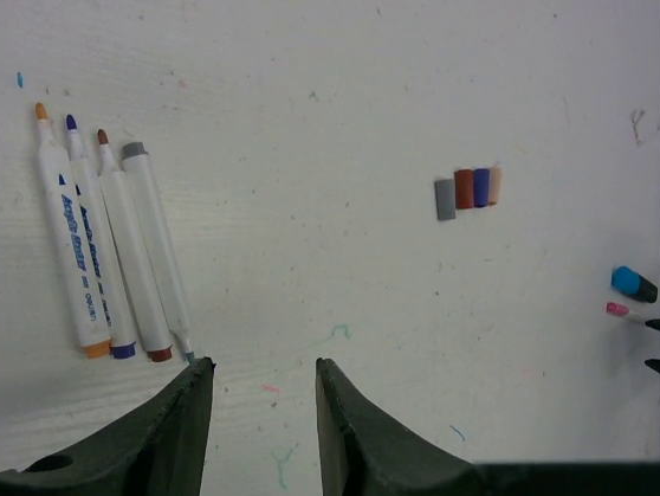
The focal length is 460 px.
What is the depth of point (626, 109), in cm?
53.5
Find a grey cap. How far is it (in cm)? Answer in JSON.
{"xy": [135, 148], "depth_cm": 21.5}
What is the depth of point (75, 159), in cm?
20.3
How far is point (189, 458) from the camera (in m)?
0.10
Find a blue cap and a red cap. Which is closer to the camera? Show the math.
Blue cap: pixel (626, 281), depth ≈ 51.7 cm
Red cap: pixel (159, 355), depth ≈ 22.4 cm
Compare the depths: 22.4 < 51.7
Closer: red cap
